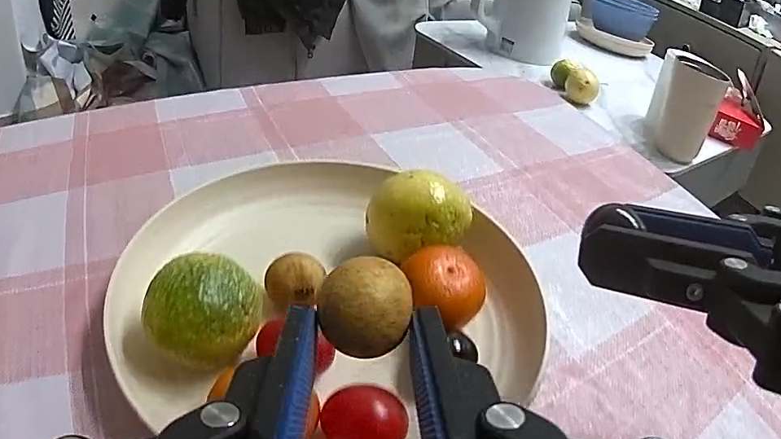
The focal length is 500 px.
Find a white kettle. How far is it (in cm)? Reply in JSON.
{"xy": [528, 19], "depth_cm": 93.0}
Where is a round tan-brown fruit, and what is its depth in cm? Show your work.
Position in the image: (365, 302)
Opposite edges: (365, 256), (365, 357)
Apparent size = 357 − 256 = 101 px
Physical size ≈ 2.6 cm
Depth = focal length × physical size ÷ apparent size = 500 × 2.6 ÷ 101 = 12.9 cm
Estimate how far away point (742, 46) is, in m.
1.058
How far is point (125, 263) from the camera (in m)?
0.252
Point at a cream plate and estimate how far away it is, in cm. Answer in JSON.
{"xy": [301, 206], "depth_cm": 34.2}
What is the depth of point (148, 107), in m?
0.468
